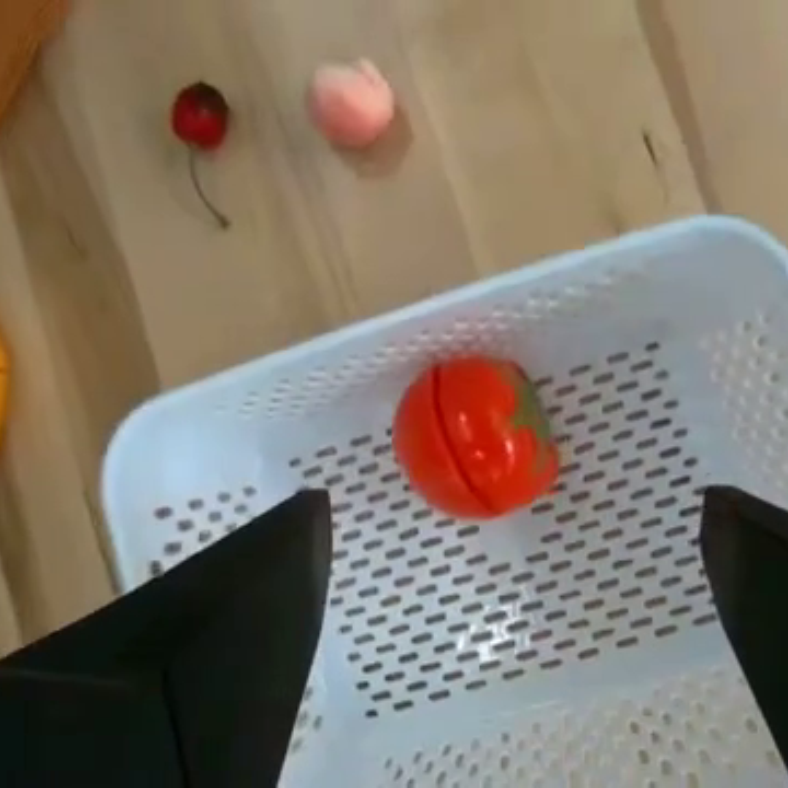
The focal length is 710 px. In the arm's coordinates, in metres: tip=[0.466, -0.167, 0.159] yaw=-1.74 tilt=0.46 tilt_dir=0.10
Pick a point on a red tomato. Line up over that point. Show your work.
Red tomato: pixel (476, 449)
Spot straight below the gripper: (541, 487)
Offset right in the picture ≈ -0.019 m
Offset up in the picture ≈ 0.012 m
Picture right, in the arm's axes = (cos(yaw), sin(yaw)) = (cos(-1.74), sin(-1.74)) = (-0.168, -0.986)
Picture up, in the arm's axes = (-sin(yaw), cos(yaw)) = (0.986, -0.168)
Move = offset right · picture right + offset up · picture up = -0.019 · (-0.168, -0.986) + 0.012 · (0.986, -0.168) = (0.015, 0.017) m
Target = tip + move = (0.466, -0.167) + (0.015, 0.017) = (0.481, -0.150) m
Length of the move = √(0.015² + 0.017²) = 0.023 m
Lined up before moving (within 0.02 m)? 0.023 ≥ 0.02, so no
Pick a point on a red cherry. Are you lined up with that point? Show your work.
Red cherry: pixel (198, 108)
Spot straight below the gripper: (541, 487)
Offset right in the picture ≈ -0.129 m
Offset up in the picture ≈ 0.140 m
Picture right, in the arm's axes = (cos(yaw), sin(yaw)) = (cos(-1.74), sin(-1.74)) = (-0.168, -0.986)
Picture up, in the arm's axes = (-sin(yaw), cos(yaw)) = (0.986, -0.168)
Move = offset right · picture right + offset up · picture up = -0.129 · (-0.168, -0.986) + 0.140 · (0.986, -0.168) = (0.160, 0.104) m
Target = tip + move = (0.466, -0.167) + (0.160, 0.104) = (0.626, -0.063) m
Length of the move = √(0.160² + 0.104²) = 0.191 m
Lined up (within 0.02 m)? 0.191 ≥ 0.02, so no
